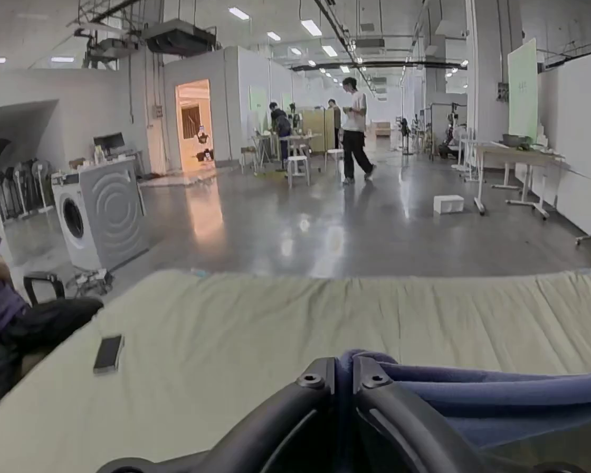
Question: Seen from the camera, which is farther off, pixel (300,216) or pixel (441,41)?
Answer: pixel (441,41)

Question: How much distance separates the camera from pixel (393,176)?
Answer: 4.8 m

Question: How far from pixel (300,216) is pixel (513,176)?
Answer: 3.8 m

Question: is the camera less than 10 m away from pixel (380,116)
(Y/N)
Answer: Y

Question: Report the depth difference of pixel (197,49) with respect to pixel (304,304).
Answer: 5.2 m

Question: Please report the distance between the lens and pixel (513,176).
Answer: 4.1 m

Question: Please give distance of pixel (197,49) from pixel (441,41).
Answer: 5.8 m

